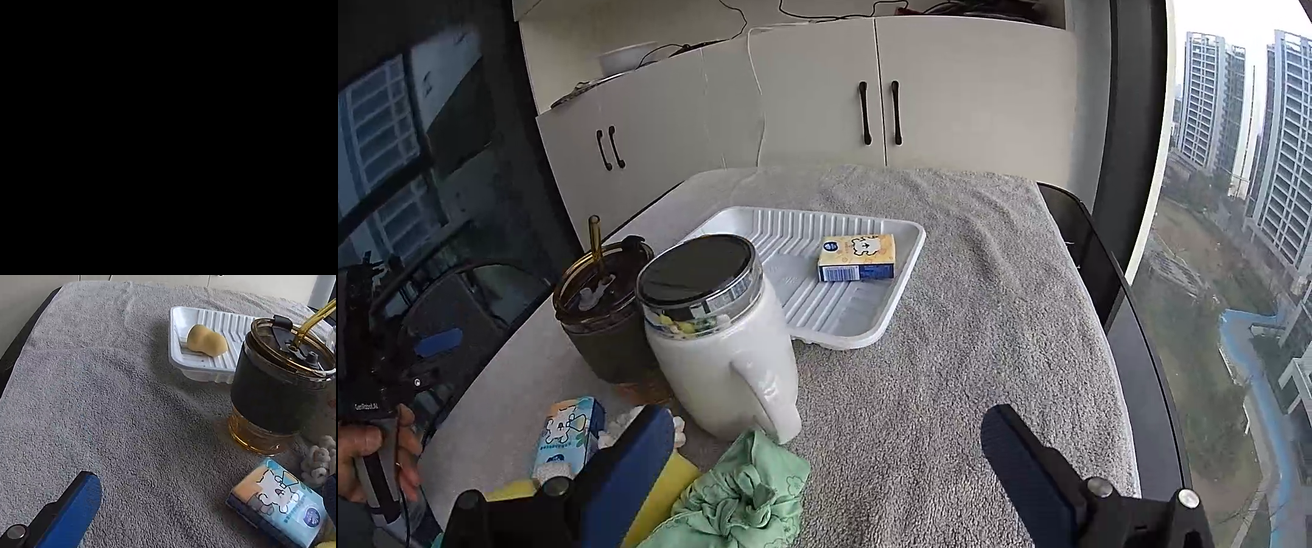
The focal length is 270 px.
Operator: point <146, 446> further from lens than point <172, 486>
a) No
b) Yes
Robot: b
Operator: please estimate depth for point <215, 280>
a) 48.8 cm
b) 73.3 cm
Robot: b
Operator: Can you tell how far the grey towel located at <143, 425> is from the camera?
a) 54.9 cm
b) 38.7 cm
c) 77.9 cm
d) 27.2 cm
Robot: d
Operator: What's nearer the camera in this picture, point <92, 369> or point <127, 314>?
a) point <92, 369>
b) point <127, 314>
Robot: a
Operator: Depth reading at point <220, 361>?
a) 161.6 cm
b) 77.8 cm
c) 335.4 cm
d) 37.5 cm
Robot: d
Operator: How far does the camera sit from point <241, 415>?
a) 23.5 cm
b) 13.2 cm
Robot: a
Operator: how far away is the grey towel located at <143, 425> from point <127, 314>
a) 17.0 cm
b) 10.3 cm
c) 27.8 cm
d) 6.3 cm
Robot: c
